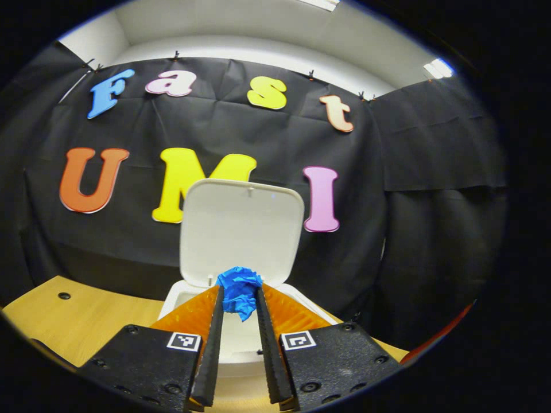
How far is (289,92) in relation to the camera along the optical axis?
781 millimetres

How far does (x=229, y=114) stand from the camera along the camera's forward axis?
64.4 cm

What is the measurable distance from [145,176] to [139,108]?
1.163 ft

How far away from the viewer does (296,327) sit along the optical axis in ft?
0.25

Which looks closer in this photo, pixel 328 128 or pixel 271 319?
pixel 271 319

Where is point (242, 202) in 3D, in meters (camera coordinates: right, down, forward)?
(-0.046, -0.006, 0.254)

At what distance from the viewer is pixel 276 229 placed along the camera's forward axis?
27.4 centimetres

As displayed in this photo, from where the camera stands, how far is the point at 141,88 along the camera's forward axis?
1.550 feet

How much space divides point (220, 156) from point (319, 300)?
792 millimetres

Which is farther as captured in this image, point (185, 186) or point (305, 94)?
point (305, 94)

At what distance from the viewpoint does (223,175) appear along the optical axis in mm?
612

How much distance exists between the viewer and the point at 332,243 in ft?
2.38

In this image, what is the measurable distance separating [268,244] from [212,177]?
42.5 cm

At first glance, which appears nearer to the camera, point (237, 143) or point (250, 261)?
point (250, 261)

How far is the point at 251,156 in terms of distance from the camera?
665mm

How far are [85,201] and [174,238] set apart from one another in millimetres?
374

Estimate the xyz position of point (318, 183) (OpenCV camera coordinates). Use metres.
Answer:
(0.179, -0.106, 0.729)
